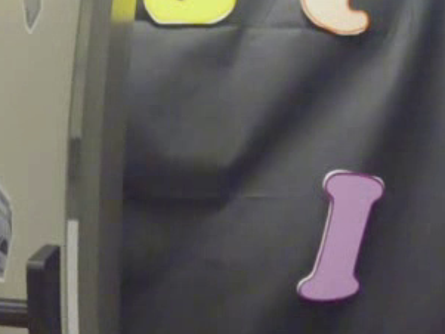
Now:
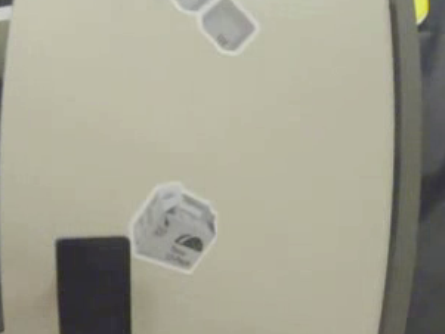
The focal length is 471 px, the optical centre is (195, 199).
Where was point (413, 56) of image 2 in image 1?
[102, 43]
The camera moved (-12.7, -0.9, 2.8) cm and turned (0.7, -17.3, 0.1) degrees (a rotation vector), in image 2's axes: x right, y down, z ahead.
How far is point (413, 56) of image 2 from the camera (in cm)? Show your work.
In image 1: (102, 43)
Lens distortion: too large to triangulate
Estimated depth ≈ 30.4 cm
